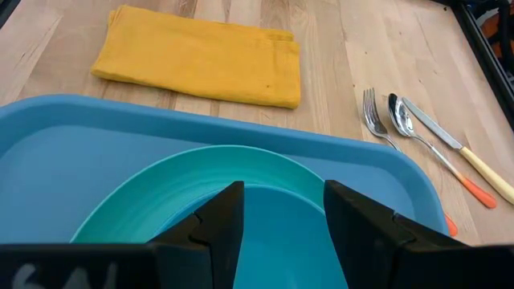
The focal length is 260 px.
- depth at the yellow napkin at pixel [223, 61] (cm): 32.1
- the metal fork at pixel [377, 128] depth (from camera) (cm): 34.7
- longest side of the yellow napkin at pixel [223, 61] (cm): 22.9
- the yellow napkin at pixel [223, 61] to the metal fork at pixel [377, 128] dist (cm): 22.0
